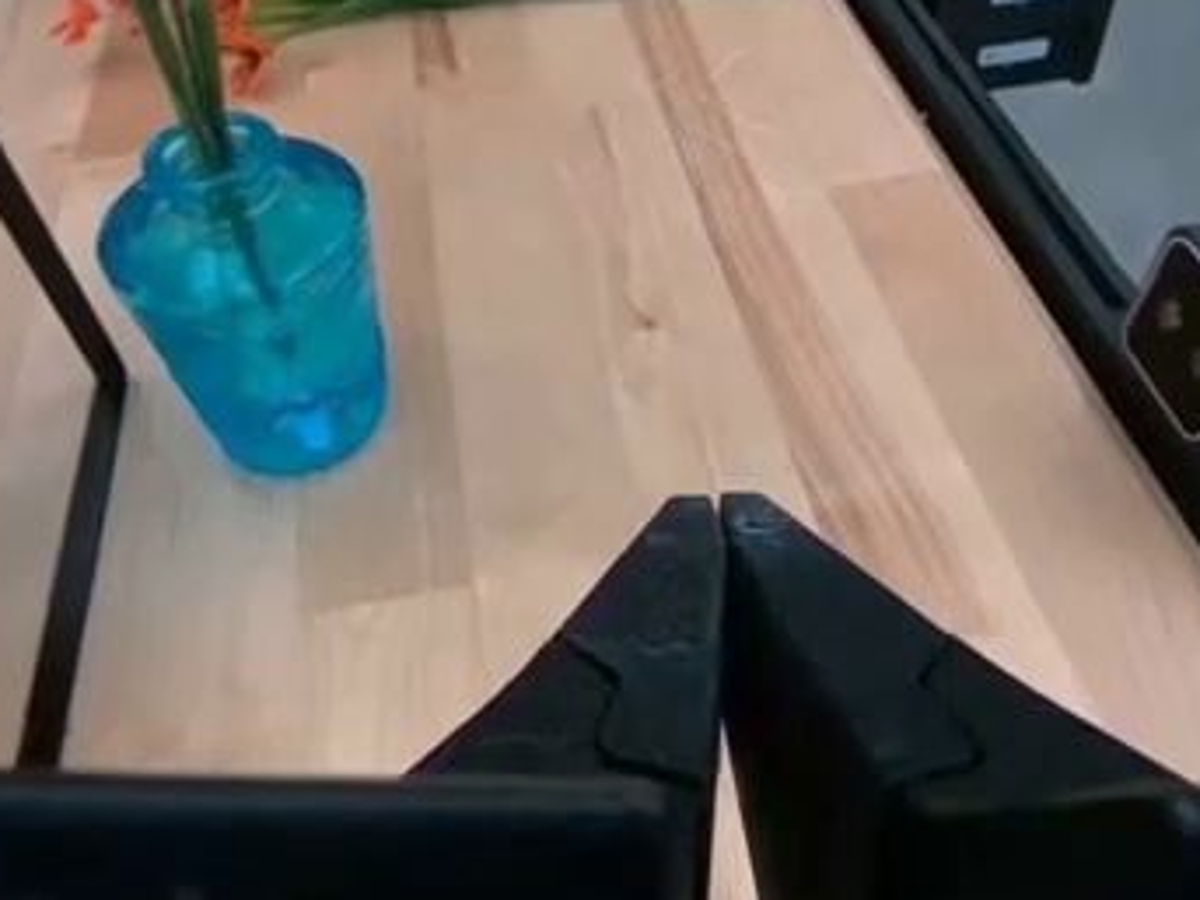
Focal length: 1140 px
the blue vase width estimate ... 7 cm
distance from camera to the blue vase ... 28 cm
the blue vase size along longest axis ... 10 cm
